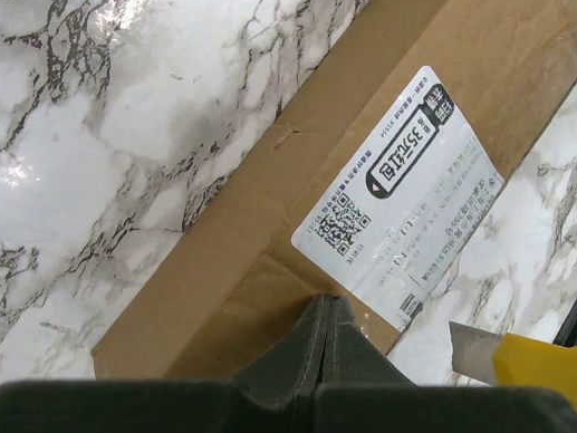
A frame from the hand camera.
Prompt: How far forward, along the gripper's axis, is the box at [488, 49] from the tips of the jaws (m)? Digits only.
Response: 0.073

Prompt: How far forward, along the gripper's axis, is the white label at [388, 227] from the tips of the jaws (m)? Digits only.
Response: 0.023

Prompt: Does the box at [488, 49] lie left or right of the jaws?
Response: right

Prompt: left or right to line up w/ the white label at [388, 227]?
Response: right

